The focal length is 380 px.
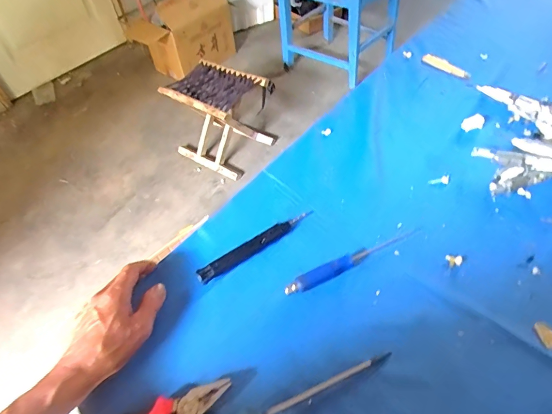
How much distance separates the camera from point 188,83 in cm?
139.1

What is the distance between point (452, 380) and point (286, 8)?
65.40 inches

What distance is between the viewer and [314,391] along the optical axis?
39.0cm

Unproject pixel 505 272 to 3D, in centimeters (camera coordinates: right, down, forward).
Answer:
(27.6, 7.8, 46.1)

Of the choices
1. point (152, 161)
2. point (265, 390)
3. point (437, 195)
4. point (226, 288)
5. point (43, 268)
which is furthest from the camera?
point (152, 161)

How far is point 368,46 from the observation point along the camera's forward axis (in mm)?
1666

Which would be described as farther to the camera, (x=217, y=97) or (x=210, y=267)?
(x=217, y=97)

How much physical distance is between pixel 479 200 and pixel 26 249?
1391 millimetres

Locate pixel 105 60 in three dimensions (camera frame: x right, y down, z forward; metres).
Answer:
(-0.905, -0.779, 2.037)

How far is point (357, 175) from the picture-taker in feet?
1.937

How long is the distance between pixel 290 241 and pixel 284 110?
1227mm

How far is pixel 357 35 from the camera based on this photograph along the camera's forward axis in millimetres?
1603

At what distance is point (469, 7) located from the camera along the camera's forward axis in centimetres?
90.8

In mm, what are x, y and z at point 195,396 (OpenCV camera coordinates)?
(-80, 190, 385)

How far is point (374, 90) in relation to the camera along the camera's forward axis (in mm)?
713

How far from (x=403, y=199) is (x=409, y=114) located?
0.676 feet

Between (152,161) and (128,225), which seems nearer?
(128,225)

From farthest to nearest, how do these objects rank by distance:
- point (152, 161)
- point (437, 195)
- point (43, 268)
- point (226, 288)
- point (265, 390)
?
point (152, 161), point (43, 268), point (437, 195), point (226, 288), point (265, 390)

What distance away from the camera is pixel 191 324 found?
1.489 ft

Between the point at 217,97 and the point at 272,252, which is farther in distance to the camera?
the point at 217,97

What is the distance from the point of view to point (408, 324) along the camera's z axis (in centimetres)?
43.1

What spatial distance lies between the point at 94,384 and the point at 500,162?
0.583 metres

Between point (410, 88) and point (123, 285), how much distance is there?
1.943ft
